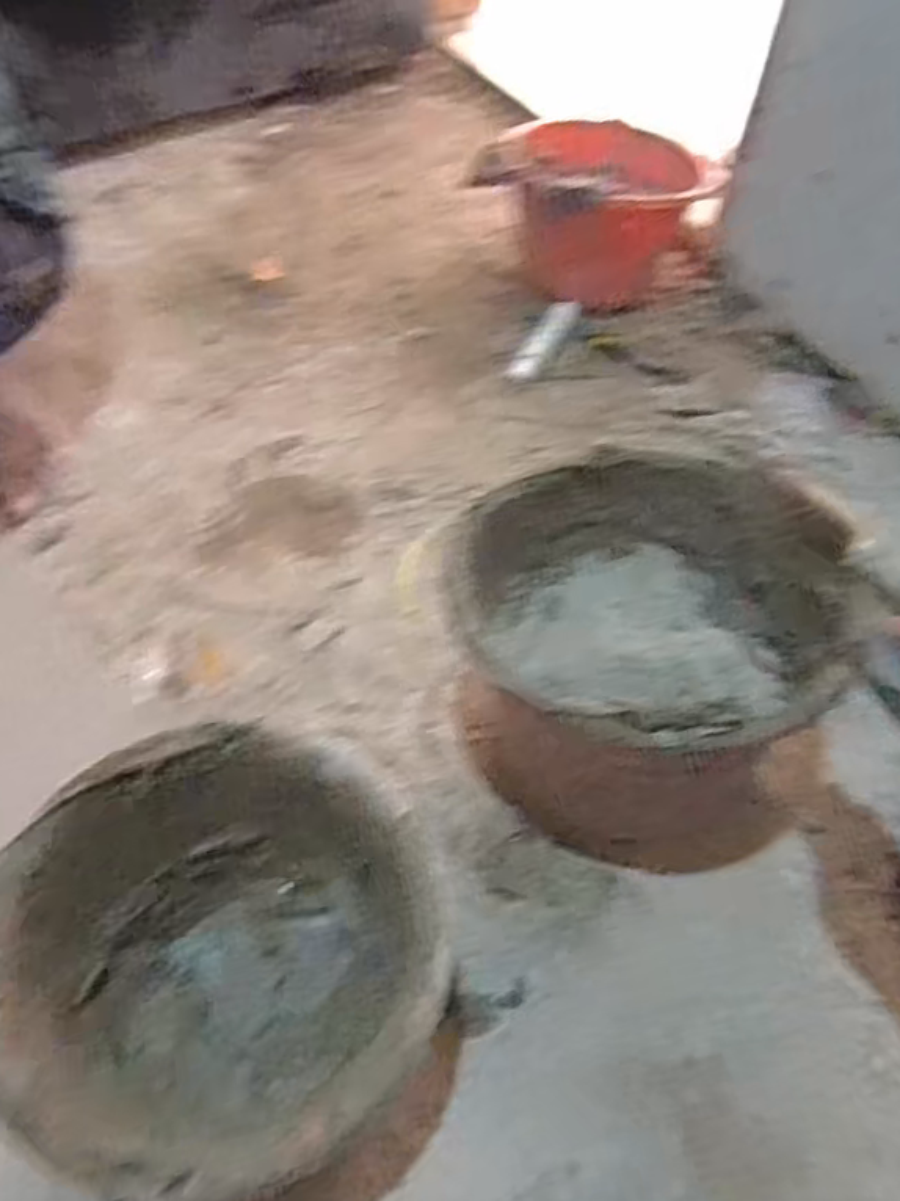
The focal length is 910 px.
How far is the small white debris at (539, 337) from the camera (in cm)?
108.3
